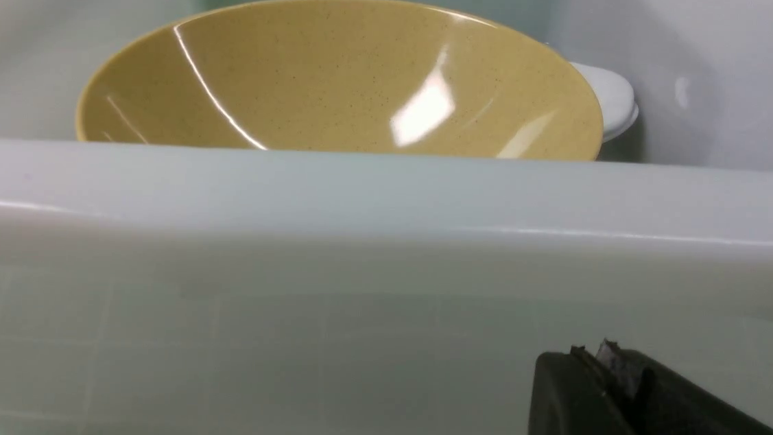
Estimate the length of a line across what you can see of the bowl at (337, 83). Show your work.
True size: about 21.5 cm
Edge pixels: (101, 66), (588, 83)
Size in the image = sqrt((588 - 101)^2 + (83 - 66)^2) = 487 px
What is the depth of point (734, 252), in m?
0.123
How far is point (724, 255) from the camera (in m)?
0.123
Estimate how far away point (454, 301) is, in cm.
14.9
